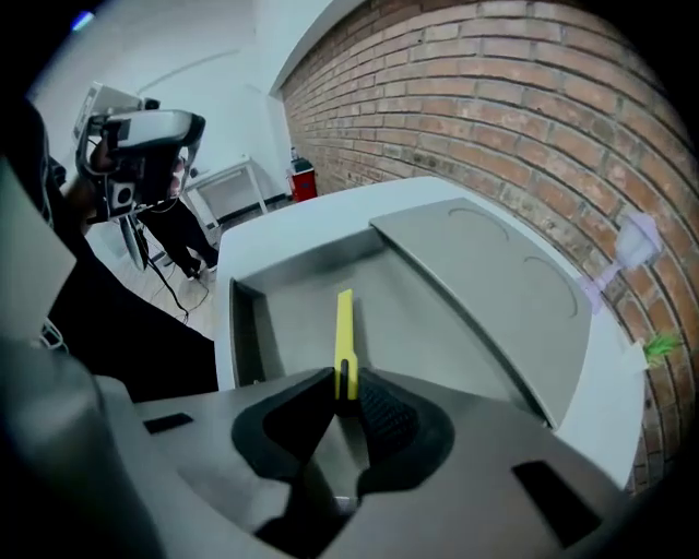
Prompt: How much farther away does point (437, 193) sit than point (364, 230)?
Options: 308mm | 167mm | 570mm | 1055mm
Response: 167mm

Prompt: camera to point (335, 232) distance pls
Options: 371mm | 238mm | 580mm
Response: 238mm

Prompt: What distance separates point (279, 193) from the camera?
Options: 1960mm | 3231mm | 5327mm
Response: 1960mm

Prompt: camera to point (267, 403) distance pls
Options: 98mm | 57mm | 169mm
Response: 57mm

Prompt: What's the distance from my viewpoint to point (368, 292)?
Options: 92mm | 258mm | 154mm
Response: 154mm

Prompt: Depth reading at point (405, 266)?
Options: 78mm | 168mm | 115mm
Response: 168mm

